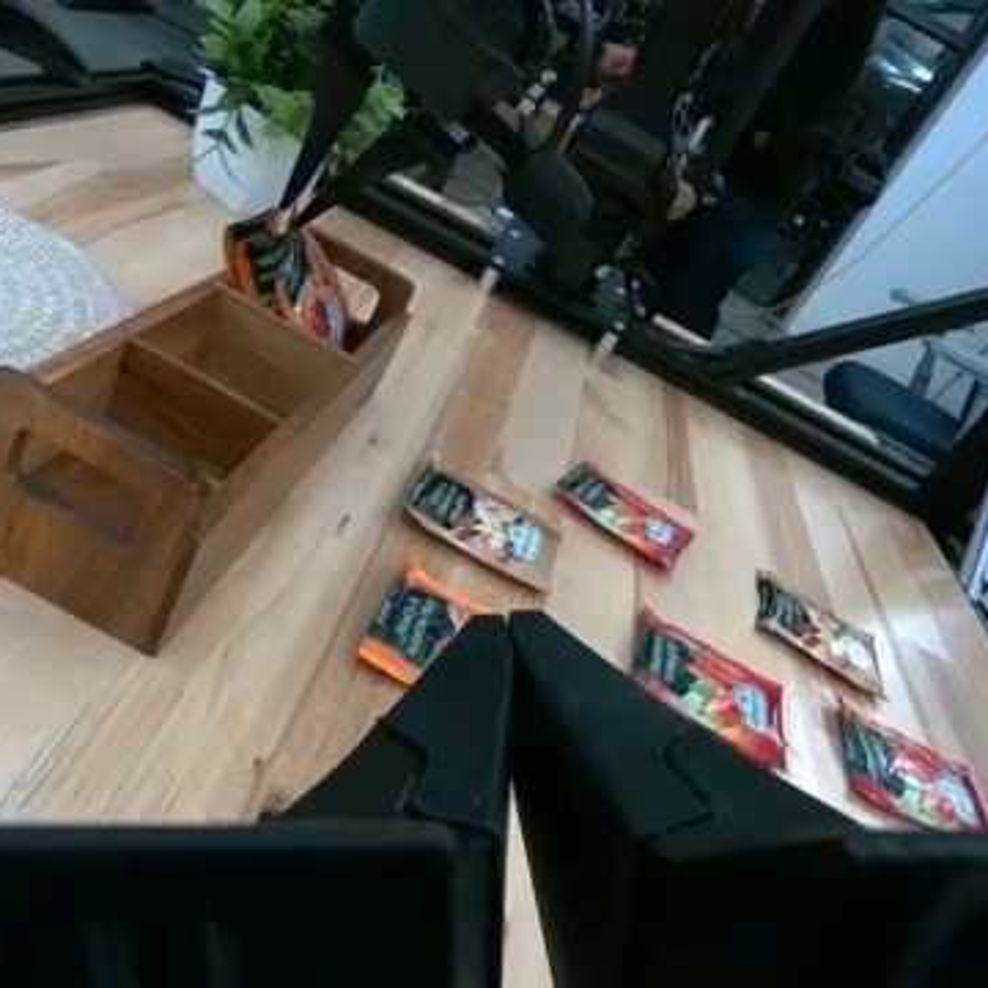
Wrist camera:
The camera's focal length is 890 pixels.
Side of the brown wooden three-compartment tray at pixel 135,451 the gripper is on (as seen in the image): right
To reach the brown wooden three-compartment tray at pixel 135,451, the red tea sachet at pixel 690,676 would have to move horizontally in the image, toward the left.
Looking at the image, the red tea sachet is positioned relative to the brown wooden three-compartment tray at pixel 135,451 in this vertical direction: down.
